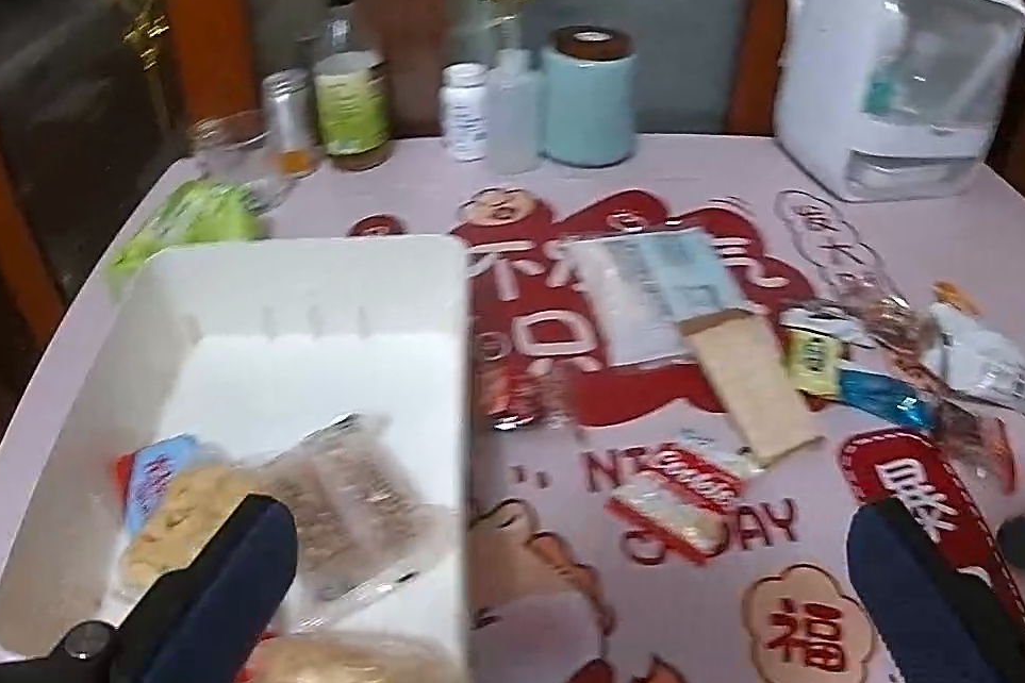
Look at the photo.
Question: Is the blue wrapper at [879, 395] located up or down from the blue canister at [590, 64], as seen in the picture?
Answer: Down

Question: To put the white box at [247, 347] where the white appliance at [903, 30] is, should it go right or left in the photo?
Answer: Right

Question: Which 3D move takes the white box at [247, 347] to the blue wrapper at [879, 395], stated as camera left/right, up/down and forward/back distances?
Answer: 48.1 centimeters to the right, 3.5 centimeters down and 1.9 centimeters back

